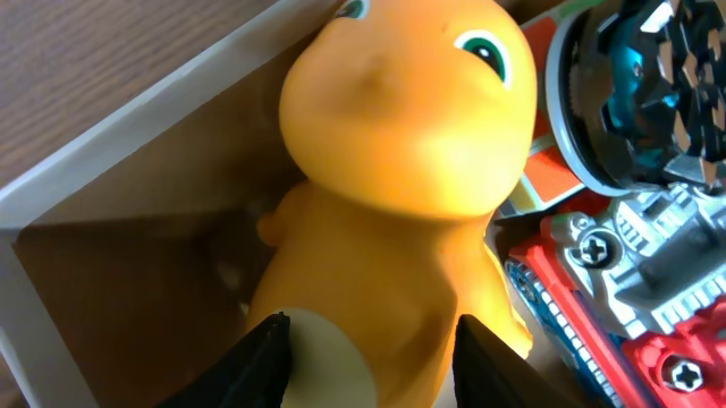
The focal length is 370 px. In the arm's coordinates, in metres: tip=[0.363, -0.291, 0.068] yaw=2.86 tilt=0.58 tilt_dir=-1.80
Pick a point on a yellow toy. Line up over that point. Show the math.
Yellow toy: pixel (406, 105)
Where the gripper would land: (361, 334)
Error right in the picture: about 0.010 m
Error up in the picture: about 0.051 m
Picture right, in the arm's axes = (cos(yaw), sin(yaw)) = (cos(2.86), sin(2.86)) = (-0.961, 0.278)
Picture up, in the arm's axes = (-sin(yaw), cos(yaw)) = (-0.278, -0.961)
Move = error right * picture right + error up * picture up = 0.010 * (-0.961, 0.278) + 0.051 * (-0.278, -0.961) = (-0.024, -0.046) m
Target = tip + move = (0.363, -0.291) + (-0.024, -0.046) = (0.339, -0.337) m
Distance to move = sqrt((-0.024)^2 + (-0.046)^2) = 0.052 m
Lined up to begin with (within 0.02 m)? 0.052 >= 0.02, so no
